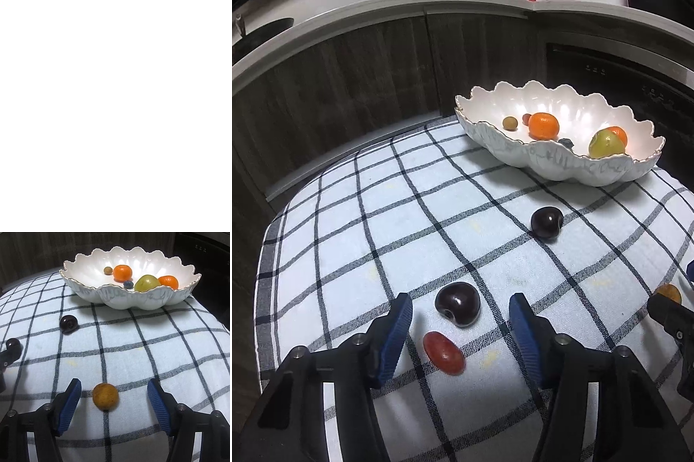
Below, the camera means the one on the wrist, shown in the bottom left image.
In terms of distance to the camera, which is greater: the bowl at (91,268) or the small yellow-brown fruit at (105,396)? The bowl.
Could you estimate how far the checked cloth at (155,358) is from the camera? 16.2 cm.
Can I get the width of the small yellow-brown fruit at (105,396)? 2.5 cm.
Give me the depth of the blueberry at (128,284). 25.2 cm.
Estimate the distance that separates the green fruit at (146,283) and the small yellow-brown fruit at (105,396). 18.0 cm.
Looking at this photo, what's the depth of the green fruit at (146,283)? 19.6 cm.
